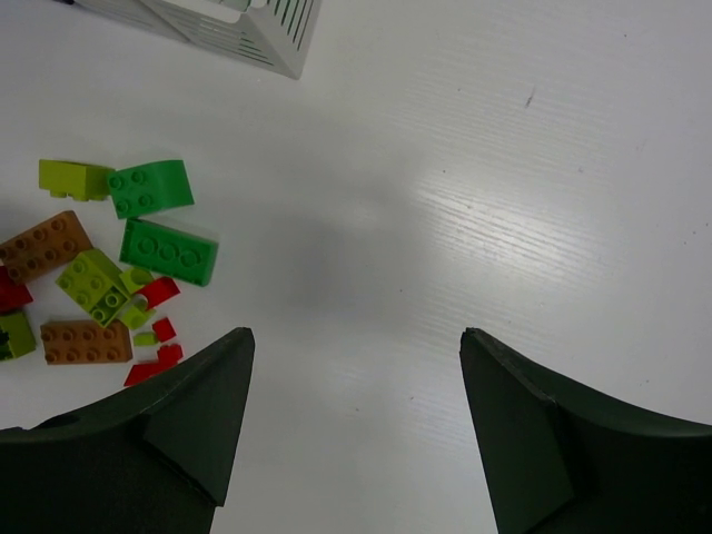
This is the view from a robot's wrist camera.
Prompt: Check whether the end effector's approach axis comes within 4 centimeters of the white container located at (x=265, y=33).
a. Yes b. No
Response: b.

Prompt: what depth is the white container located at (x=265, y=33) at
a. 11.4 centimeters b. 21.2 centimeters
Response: b.

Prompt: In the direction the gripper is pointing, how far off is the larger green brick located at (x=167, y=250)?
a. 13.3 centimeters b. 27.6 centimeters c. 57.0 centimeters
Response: a.

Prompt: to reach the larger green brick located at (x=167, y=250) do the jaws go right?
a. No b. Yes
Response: a.

